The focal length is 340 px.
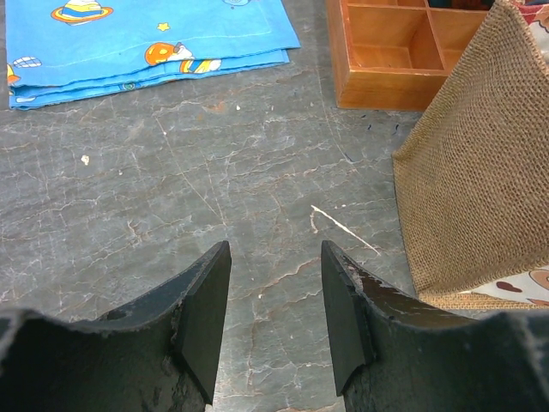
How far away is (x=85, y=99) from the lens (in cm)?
31.4

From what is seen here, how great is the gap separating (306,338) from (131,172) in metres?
0.197

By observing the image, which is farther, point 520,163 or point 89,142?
point 89,142

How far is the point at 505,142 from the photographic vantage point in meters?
0.175

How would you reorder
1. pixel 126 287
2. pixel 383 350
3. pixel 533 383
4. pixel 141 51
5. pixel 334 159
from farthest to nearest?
pixel 141 51
pixel 334 159
pixel 126 287
pixel 383 350
pixel 533 383

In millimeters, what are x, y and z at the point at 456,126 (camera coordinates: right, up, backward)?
(111, 50, -209)

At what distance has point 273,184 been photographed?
0.948 ft

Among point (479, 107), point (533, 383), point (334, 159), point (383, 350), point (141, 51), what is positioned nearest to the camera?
point (533, 383)

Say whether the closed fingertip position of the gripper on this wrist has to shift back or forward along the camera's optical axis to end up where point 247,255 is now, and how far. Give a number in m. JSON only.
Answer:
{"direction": "forward", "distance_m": 0.113}

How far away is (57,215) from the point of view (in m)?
0.266

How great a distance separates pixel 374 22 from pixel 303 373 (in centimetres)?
32.9

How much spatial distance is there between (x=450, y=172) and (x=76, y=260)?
27.5 centimetres

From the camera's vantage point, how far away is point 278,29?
14.30 inches

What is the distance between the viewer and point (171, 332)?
6.7 centimetres

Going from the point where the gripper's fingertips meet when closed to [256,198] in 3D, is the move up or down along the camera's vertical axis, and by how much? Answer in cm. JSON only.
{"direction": "up", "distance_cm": 2.5}

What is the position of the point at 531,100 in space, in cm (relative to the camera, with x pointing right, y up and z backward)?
(12.0, 5.0, -15.8)

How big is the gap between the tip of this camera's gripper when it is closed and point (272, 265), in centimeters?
11.4

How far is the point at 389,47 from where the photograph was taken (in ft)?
1.188

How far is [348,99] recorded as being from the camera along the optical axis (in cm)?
31.7

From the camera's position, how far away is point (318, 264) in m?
0.262

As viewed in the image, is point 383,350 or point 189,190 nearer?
point 383,350

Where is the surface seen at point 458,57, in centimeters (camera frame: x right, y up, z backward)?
(19.6, 16.3, -36.4)

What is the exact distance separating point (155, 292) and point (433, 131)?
22.2 cm

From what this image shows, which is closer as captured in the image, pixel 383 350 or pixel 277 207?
pixel 383 350

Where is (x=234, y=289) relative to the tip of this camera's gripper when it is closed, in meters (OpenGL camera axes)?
(-0.032, -0.044, -0.101)

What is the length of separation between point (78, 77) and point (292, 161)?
21.8 centimetres

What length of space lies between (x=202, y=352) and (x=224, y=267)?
4.2 cm
